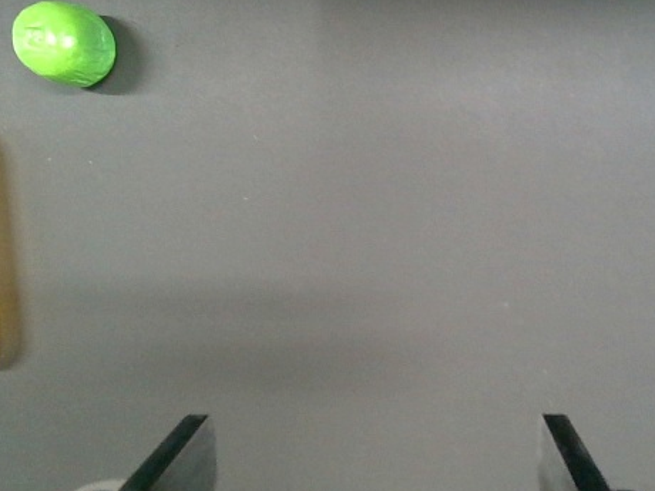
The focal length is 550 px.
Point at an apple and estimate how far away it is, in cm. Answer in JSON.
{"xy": [64, 44], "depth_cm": 47.9}
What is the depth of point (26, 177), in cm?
56.5
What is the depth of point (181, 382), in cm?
59.9
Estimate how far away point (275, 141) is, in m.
0.56
